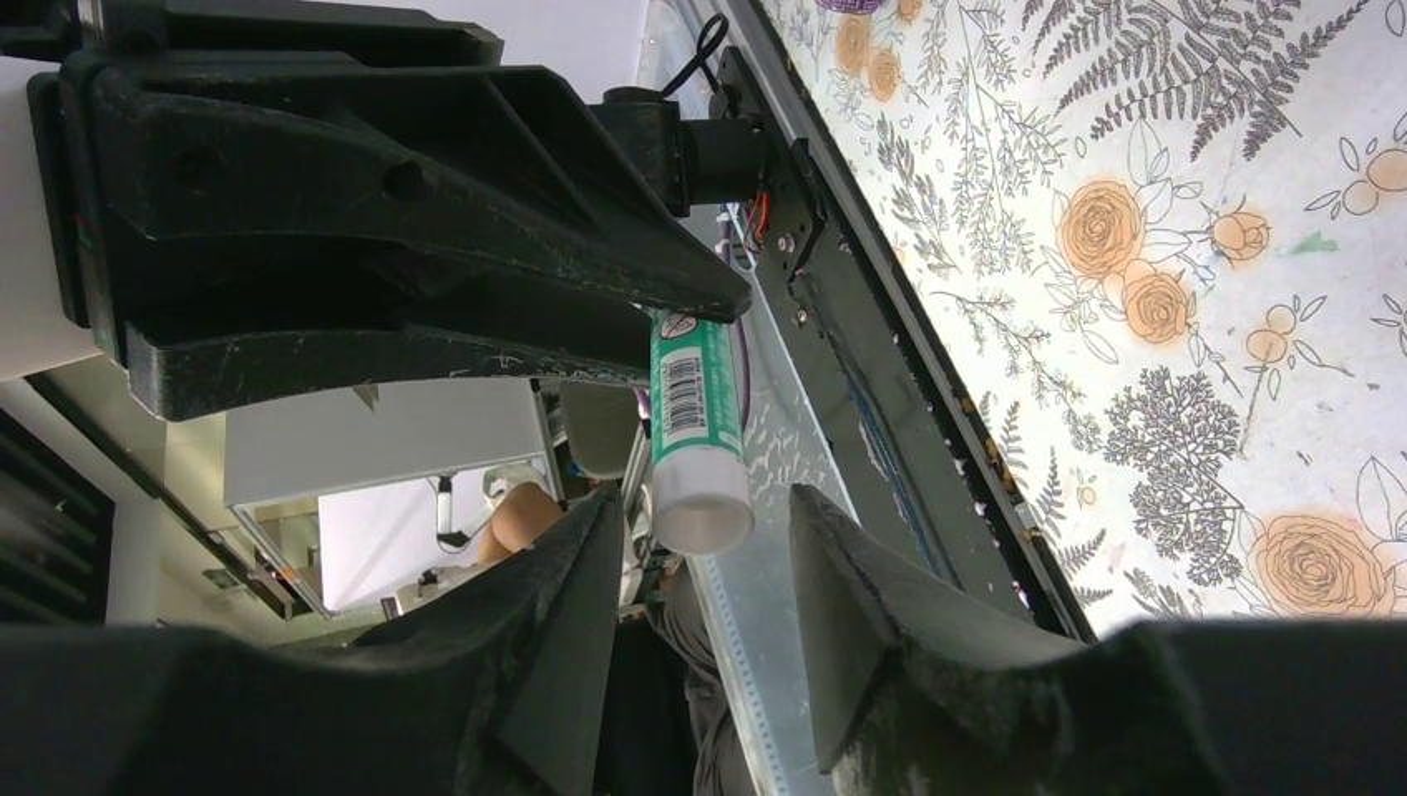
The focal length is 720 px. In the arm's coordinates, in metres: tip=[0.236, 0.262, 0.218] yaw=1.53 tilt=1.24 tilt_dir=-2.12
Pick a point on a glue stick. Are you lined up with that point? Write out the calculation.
Glue stick: pixel (701, 498)
Where the gripper would land if lowered straight down: (1350, 362)
Error right in the picture ~ 0.016 m, ignoring height (the point only appears left of the landing spot because of the viewpoint)
Error up in the picture ~ 0.010 m, ignoring height (the point only appears below the landing spot because of the viewpoint)
Picture right, in the arm's axes = (cos(yaw), sin(yaw)) = (cos(1.53), sin(1.53)) = (0.041, 0.999)
Picture up, in the arm's axes = (-sin(yaw), cos(yaw)) = (-0.999, 0.041)
Move = error right * picture right + error up * picture up = 0.016 * (0.041, 0.999) + 0.010 * (-0.999, 0.041) = (-0.009, 0.016) m
Goal = tip + move = (0.236, 0.262) + (-0.009, 0.016) = (0.227, 0.278) m
Length of the move = sqrt((-0.009)**2 + 0.016**2) = 0.018 m
Lined up (within 0.02 m)? 0.018 < 0.02, so yes
